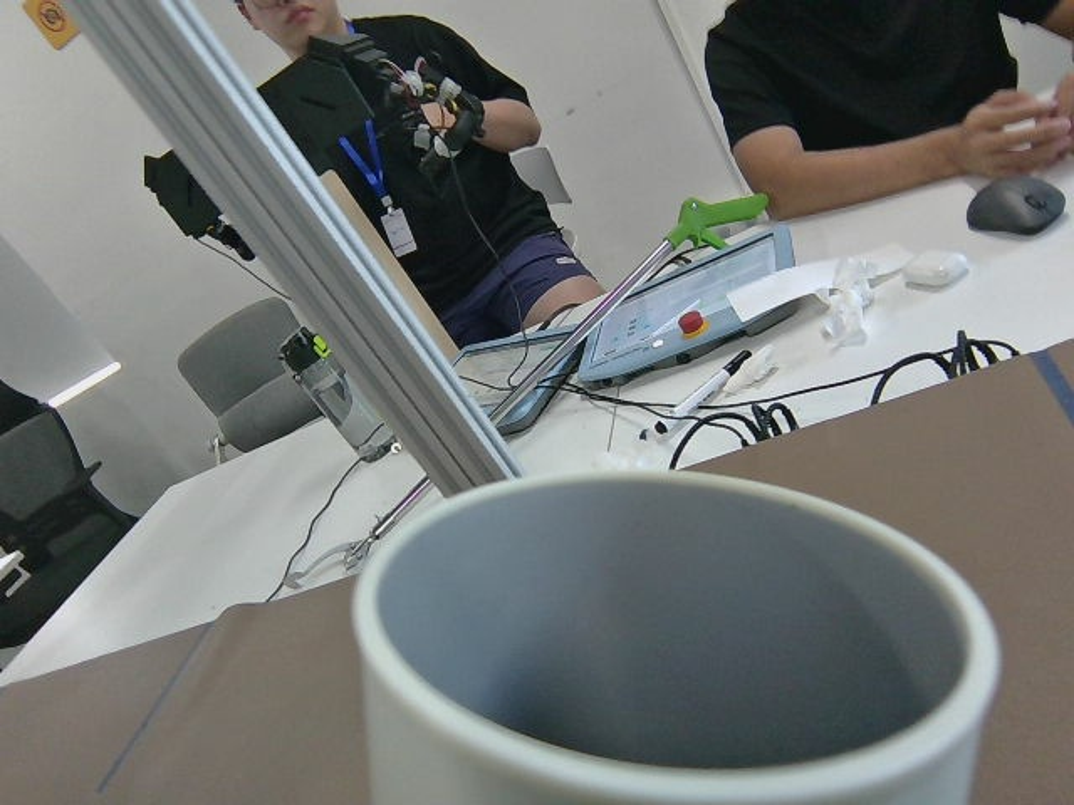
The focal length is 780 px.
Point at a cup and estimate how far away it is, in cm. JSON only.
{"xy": [625, 638], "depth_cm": 15.0}
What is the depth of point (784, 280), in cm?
91.2
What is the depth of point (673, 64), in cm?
216.7
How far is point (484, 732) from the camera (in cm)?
8.7
